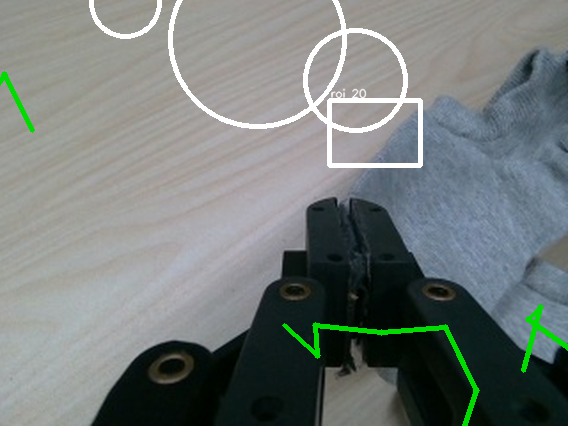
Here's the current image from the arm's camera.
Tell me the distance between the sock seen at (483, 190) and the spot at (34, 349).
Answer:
about 199 millimetres
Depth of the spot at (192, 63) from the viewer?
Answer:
about 246 millimetres
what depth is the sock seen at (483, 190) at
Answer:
about 171 millimetres
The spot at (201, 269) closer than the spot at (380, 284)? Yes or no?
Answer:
no
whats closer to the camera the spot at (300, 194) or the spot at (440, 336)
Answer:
the spot at (440, 336)
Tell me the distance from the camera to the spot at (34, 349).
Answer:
about 155 millimetres
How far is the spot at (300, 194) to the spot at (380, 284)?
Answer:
about 121 millimetres
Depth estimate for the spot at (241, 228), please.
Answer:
about 184 millimetres
